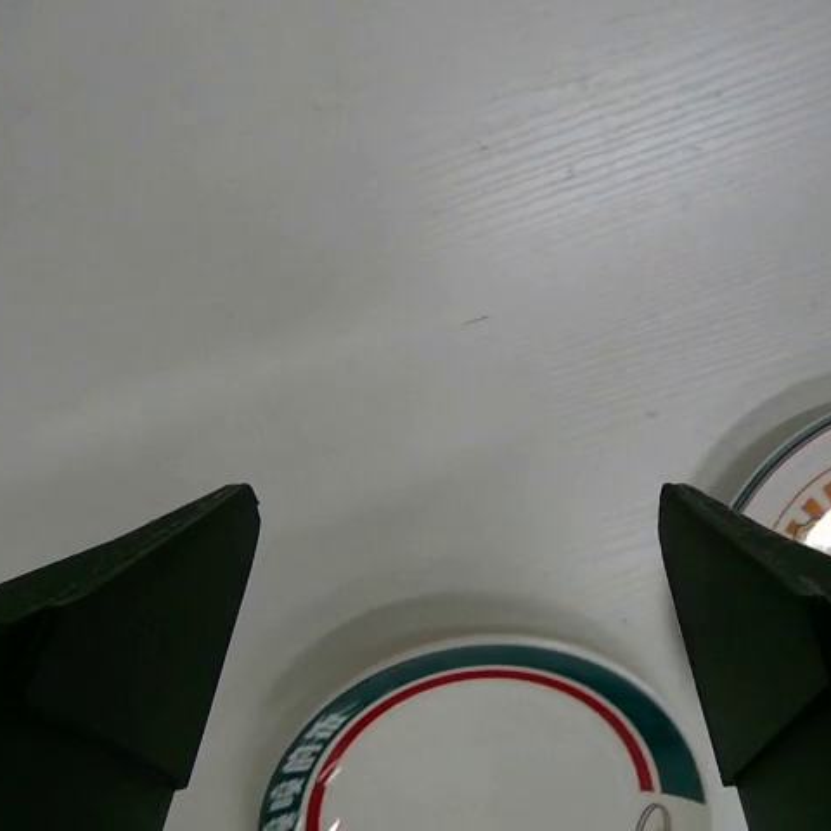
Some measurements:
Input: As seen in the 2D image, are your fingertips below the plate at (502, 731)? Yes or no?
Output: No.
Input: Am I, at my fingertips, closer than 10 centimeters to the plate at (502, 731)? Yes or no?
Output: No.
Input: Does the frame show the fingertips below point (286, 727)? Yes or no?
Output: No.
